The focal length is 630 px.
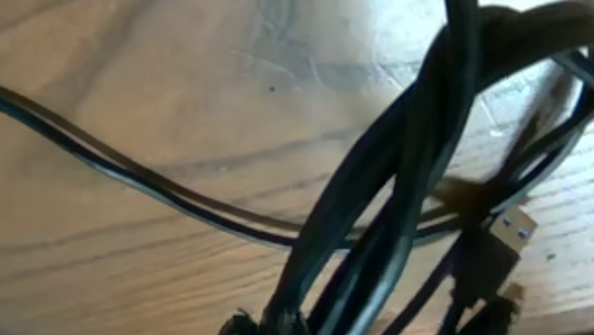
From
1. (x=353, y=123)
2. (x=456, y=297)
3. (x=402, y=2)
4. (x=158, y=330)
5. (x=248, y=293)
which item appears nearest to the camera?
(x=402, y=2)

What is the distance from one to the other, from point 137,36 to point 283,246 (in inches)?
3.72

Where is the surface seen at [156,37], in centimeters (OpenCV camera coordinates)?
(-4.2, -3.8, 18.4)

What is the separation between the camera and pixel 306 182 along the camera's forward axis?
0.699ft

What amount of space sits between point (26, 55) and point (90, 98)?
0.079ft

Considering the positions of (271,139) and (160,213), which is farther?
(160,213)

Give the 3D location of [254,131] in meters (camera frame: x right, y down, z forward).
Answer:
(-0.014, -0.012, 0.202)

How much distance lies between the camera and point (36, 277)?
274 millimetres

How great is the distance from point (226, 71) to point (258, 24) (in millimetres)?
19

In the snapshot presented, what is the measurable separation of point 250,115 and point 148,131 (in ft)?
0.12

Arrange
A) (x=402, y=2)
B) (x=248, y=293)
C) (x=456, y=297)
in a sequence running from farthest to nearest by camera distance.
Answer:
(x=248, y=293)
(x=456, y=297)
(x=402, y=2)

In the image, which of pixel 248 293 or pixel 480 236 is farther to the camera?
pixel 248 293

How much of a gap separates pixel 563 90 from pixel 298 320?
12.2 centimetres

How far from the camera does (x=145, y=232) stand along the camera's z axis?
243 mm

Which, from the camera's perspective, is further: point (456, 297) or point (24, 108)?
point (456, 297)

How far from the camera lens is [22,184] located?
0.23m

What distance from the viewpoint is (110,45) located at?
0.19 metres

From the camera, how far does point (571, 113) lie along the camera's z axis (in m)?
0.18

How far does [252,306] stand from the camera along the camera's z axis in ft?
0.86

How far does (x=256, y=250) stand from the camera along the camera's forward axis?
0.24 m

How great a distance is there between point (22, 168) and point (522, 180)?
174 millimetres

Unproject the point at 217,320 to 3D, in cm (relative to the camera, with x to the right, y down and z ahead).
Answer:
(-3.5, 6.6, 27.4)

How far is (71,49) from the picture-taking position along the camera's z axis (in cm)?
19.1
